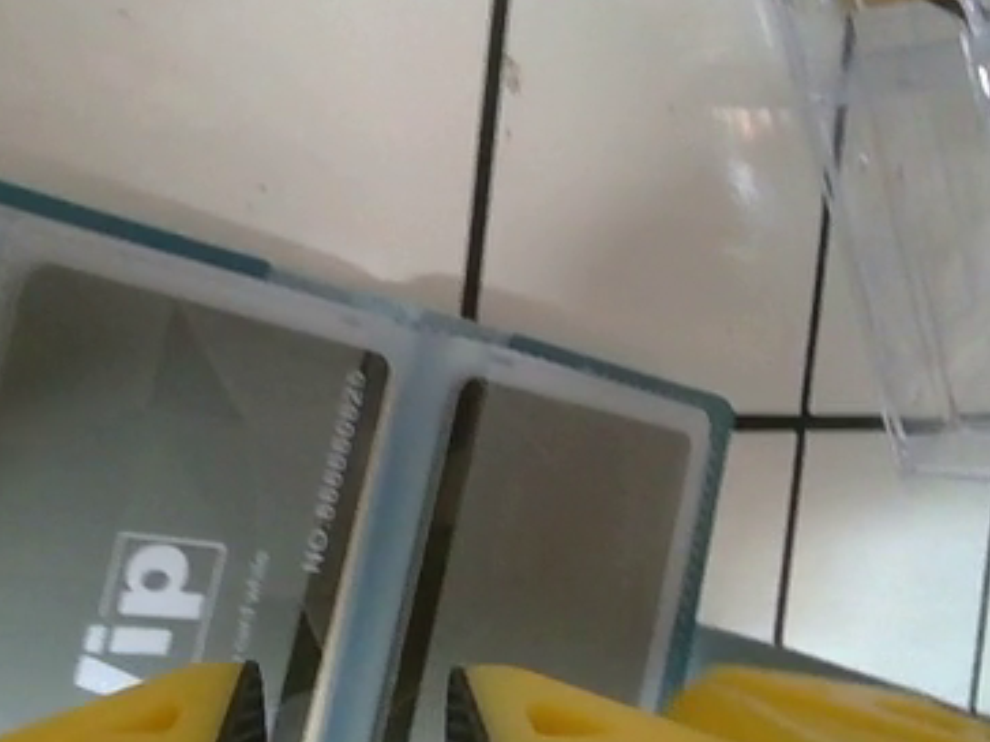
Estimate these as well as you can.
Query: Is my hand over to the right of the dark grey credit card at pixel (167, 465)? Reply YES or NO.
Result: YES
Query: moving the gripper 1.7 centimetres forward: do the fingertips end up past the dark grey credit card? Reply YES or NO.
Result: NO
